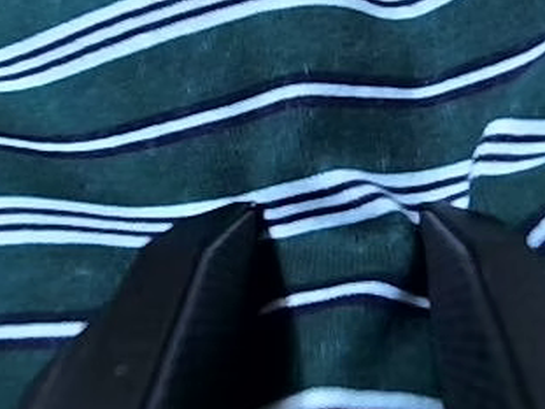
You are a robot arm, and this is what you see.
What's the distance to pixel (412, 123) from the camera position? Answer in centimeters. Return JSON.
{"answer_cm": 10.7}
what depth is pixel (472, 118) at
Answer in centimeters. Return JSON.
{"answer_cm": 10.4}
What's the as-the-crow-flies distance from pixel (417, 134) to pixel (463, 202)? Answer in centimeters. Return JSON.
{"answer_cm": 1.8}
